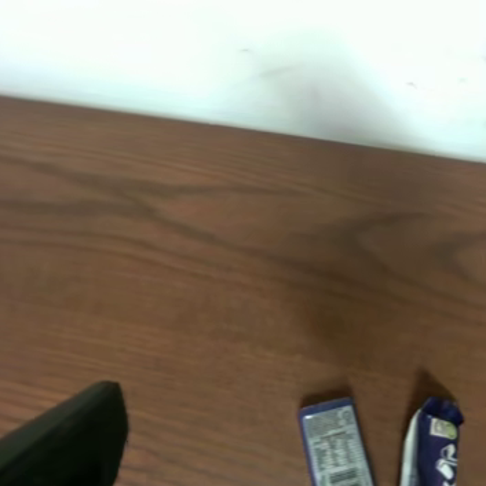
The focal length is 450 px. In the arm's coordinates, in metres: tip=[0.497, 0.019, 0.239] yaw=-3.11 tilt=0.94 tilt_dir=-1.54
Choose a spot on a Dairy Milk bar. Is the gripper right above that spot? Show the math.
Dairy Milk bar: pixel (432, 448)
Where the gripper would land: (305, 457)
Gap right in the image ≈ 0.083 m
Gap up in the image ≈ 0.005 m
Image right, in the arm's axes = (cos(yaw), sin(yaw)) = (cos(-3.11), sin(-3.11)) = (-1.000, -0.032)
Image up, in the arm's axes = (-sin(yaw), cos(yaw)) = (0.032, -1.000)
Move = gap right × image right + gap up × image up = 0.083 × (-1.000, -0.032) + 0.005 × (0.032, -1.000) = (-0.083, -0.008) m
Goal = tip + move = (0.497, 0.019) + (-0.083, -0.008) = (0.414, 0.011) m
Distance to move = √((-0.083)² + (-0.008)²) = 0.083 m
Lined up (within 0.02 m)? 0.083 ≥ 0.02, so no
